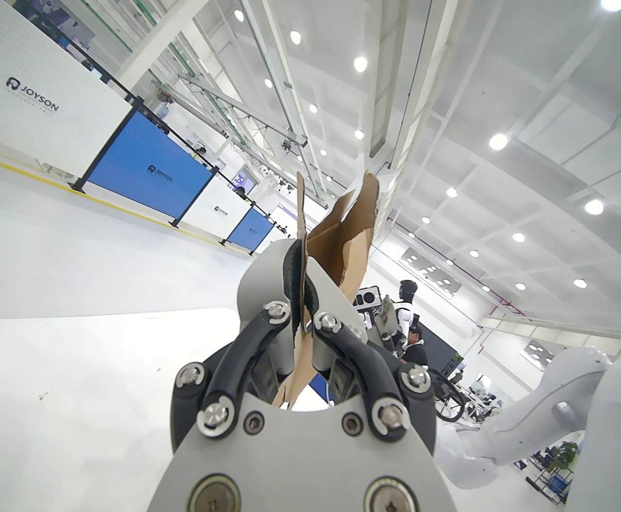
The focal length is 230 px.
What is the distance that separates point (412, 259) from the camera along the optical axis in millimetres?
7101

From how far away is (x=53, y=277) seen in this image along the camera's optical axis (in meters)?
1.238

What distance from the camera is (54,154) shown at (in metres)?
1.927

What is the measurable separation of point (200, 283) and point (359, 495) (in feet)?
9.152

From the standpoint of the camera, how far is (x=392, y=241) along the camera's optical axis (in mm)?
7238

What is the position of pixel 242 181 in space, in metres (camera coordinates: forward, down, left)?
(6.162, -2.152, 1.592)

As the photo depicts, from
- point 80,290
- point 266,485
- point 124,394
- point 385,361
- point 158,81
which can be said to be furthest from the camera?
point 158,81

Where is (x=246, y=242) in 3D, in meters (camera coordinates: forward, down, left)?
(5.372, -0.450, 1.299)

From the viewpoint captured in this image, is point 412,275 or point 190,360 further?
point 412,275

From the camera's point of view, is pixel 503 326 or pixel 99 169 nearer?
pixel 99 169

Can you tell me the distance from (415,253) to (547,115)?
4768mm

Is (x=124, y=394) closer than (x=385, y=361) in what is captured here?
No

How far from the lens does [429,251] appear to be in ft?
23.076

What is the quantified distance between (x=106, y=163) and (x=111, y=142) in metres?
0.232

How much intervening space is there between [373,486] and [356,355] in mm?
33

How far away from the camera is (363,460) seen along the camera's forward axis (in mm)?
53

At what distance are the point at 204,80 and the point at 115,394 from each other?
6.667 metres

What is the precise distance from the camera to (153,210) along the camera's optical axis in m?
3.433

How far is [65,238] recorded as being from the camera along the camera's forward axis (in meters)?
1.566

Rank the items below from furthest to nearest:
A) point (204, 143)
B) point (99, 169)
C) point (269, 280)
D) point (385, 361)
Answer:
point (204, 143) > point (99, 169) > point (269, 280) > point (385, 361)

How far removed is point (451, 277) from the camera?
22.599 ft

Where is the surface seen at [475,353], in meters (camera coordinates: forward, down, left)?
(6.205, 2.519, -4.794)

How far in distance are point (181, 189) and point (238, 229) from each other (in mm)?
1700
